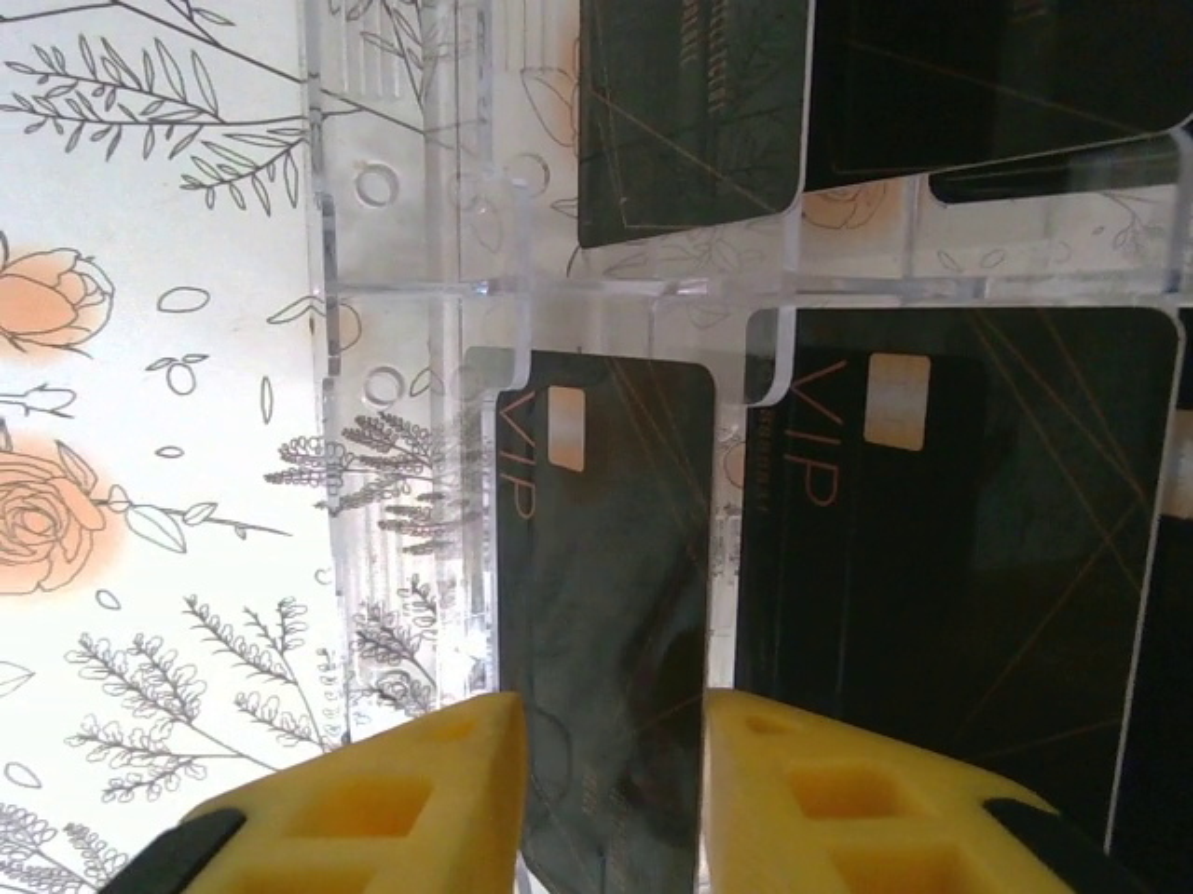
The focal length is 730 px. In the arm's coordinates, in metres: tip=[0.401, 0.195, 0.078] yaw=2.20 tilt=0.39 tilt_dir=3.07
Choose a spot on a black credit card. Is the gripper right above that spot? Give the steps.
Black credit card: at (619, 805)
Going straight down, the gripper lands at: (608, 719)
Offset right in the image: about 0.002 m
Offset up in the image: about -0.014 m
Image right, in the arm's axes = (cos(yaw), sin(yaw)) = (cos(2.20), sin(2.20)) = (-0.589, 0.808)
Image up, in the arm's axes = (-sin(yaw), cos(yaw)) = (-0.808, -0.589)
Move = offset right * image right + offset up * image up = 0.002 * (-0.589, 0.808) + (-0.014) * (-0.808, -0.589) = (0.010, 0.010) m
Goal = tip + move = (0.401, 0.195) + (0.010, 0.010) = (0.411, 0.205) m
Length of the move = sqrt(0.010^2 + 0.010^2) = 0.014 m
Lined up (within 0.02 m)? 0.014 < 0.02, so yes
